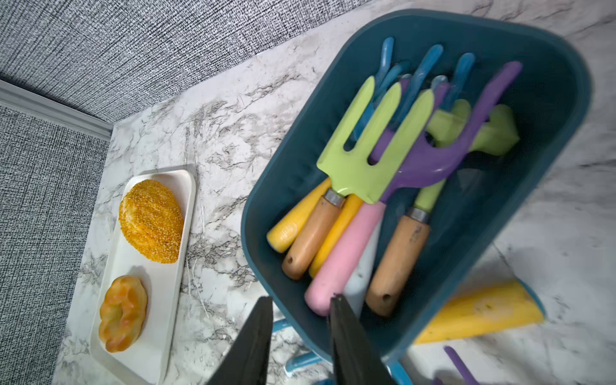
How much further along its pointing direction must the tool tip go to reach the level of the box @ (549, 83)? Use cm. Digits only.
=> 8.5
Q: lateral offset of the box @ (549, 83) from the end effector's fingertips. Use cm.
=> 15.4 right
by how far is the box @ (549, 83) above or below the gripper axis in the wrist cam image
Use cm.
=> 8.1 up
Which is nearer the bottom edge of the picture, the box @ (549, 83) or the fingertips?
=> the fingertips
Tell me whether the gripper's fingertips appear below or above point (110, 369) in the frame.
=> above
